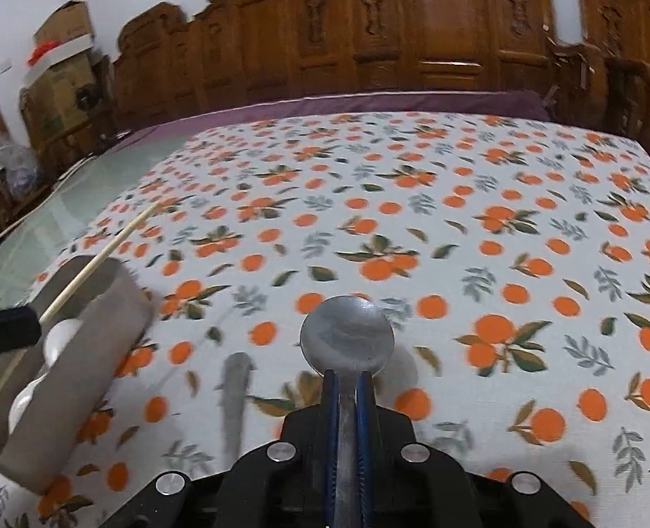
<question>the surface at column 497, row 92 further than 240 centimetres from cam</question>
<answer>no</answer>
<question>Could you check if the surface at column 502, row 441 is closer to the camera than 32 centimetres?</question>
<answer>yes</answer>
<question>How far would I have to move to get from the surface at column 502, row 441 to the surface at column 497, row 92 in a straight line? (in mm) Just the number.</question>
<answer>1130</answer>
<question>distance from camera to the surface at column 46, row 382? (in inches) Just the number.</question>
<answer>7.1</answer>
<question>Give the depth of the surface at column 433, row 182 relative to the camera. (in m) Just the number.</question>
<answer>0.358</answer>
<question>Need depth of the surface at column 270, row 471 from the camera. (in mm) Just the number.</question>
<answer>69</answer>
